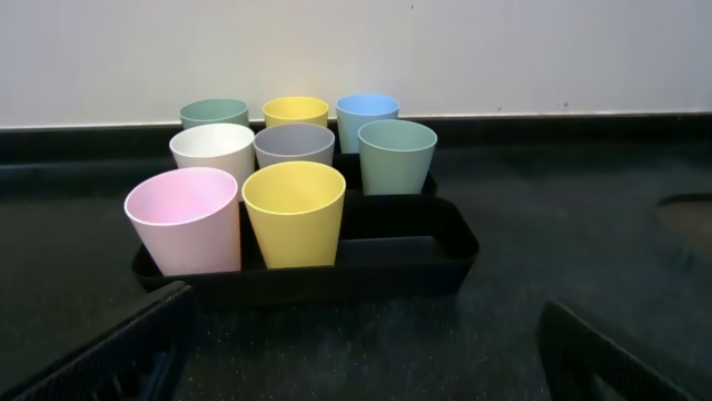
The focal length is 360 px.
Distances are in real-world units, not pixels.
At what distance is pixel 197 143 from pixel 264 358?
219 mm

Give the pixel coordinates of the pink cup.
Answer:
(187, 218)

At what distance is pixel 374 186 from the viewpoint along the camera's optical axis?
344 millimetres

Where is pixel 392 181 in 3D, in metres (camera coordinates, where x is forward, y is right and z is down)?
(0.331, 0.040, -0.019)

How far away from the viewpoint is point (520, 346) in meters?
0.253

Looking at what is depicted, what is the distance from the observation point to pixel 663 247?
0.346 metres

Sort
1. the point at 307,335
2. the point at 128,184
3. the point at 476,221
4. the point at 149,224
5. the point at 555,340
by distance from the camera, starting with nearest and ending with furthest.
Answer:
the point at 555,340 < the point at 149,224 < the point at 307,335 < the point at 476,221 < the point at 128,184

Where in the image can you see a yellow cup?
[294,212]

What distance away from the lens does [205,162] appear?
0.310m

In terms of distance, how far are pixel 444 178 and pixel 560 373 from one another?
0.378 m

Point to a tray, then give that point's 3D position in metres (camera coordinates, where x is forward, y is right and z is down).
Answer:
(378, 281), at (0.269, 0.023, 0.059)

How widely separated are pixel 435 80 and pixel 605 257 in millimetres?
279

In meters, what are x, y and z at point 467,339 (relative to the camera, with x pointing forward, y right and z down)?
(0.258, 0.086, 0.099)

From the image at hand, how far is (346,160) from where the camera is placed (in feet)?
1.281

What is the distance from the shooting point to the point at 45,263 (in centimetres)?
32.2

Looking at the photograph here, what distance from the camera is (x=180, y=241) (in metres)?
0.235

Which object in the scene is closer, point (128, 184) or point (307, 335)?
point (307, 335)

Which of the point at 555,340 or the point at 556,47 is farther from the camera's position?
the point at 556,47

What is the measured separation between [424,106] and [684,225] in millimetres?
316

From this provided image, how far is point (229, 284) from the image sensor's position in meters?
0.259
